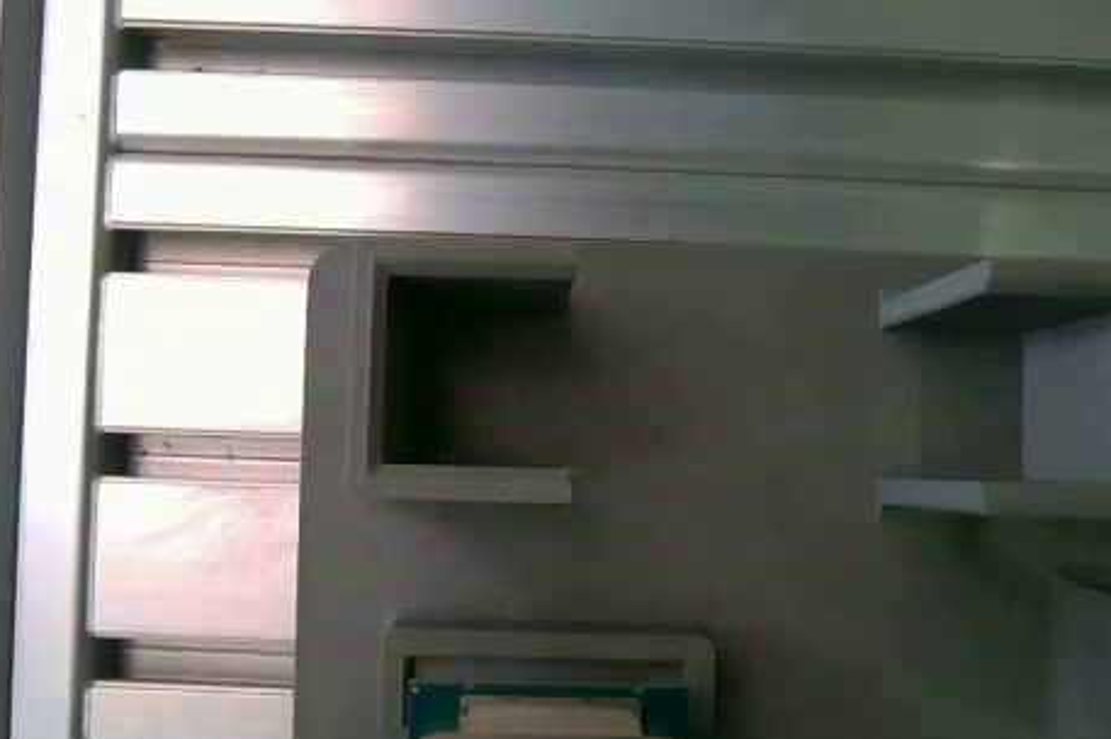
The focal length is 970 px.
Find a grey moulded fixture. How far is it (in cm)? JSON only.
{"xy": [1058, 370], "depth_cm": 16.9}
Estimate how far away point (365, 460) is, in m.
0.140
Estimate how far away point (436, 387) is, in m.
0.181
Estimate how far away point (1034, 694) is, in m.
0.180
